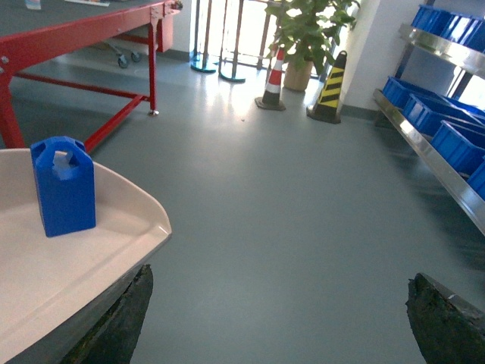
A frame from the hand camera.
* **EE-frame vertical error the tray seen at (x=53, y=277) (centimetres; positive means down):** 12.2
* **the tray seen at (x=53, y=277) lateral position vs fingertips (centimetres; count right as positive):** -17.3
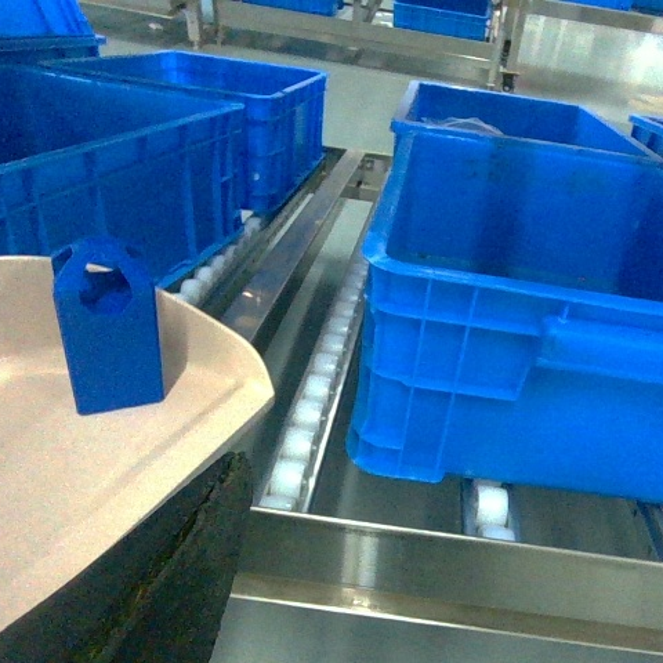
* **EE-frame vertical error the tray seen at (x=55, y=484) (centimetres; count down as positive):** 11.7
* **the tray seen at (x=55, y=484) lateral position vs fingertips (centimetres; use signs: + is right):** -17.5
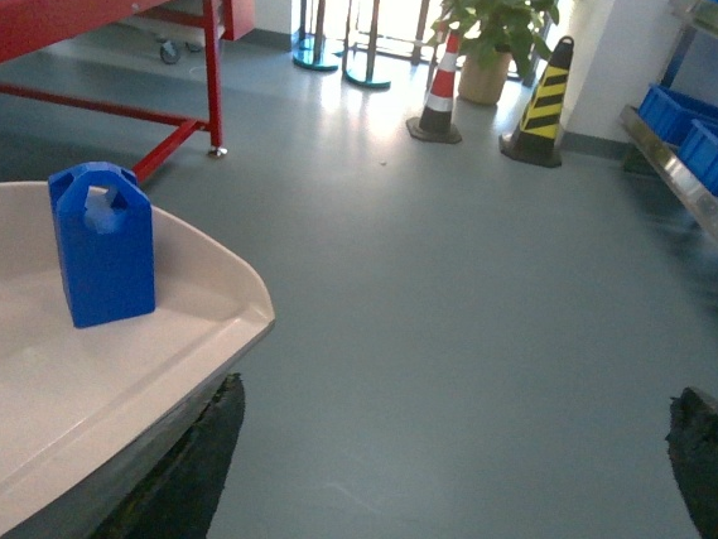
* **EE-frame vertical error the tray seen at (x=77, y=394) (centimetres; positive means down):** 13.0
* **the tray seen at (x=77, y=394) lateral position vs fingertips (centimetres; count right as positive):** -18.0
